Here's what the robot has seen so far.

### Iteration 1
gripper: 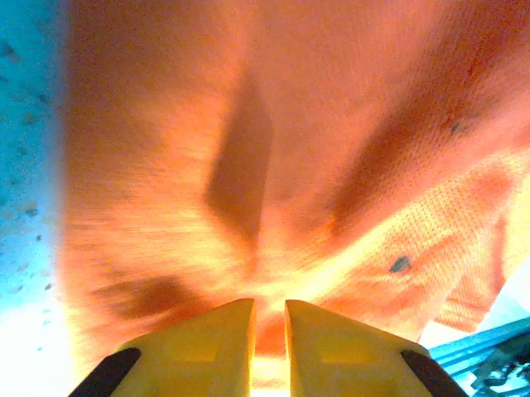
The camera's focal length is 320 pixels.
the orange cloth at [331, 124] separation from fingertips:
2.2 in

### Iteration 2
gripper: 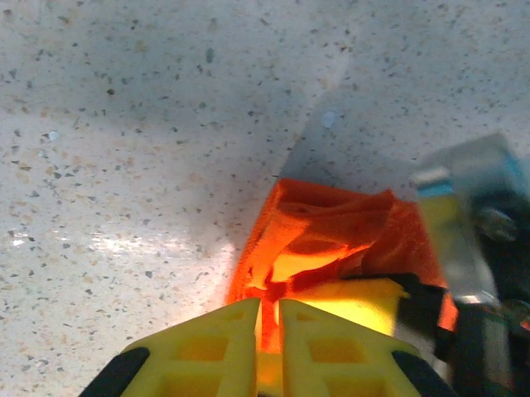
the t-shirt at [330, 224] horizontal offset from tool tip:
right 1.0 in
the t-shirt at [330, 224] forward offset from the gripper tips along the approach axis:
2.1 in
